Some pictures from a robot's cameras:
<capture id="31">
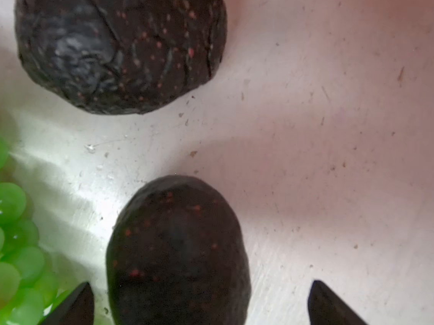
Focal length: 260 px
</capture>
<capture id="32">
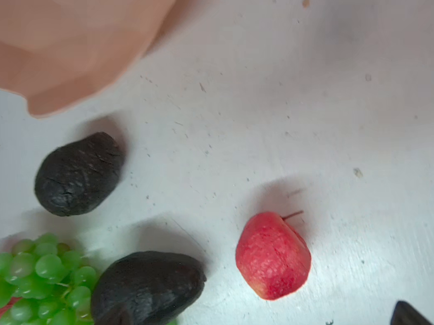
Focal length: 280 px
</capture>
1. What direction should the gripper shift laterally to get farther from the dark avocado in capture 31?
right
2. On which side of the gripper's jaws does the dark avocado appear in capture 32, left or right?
left
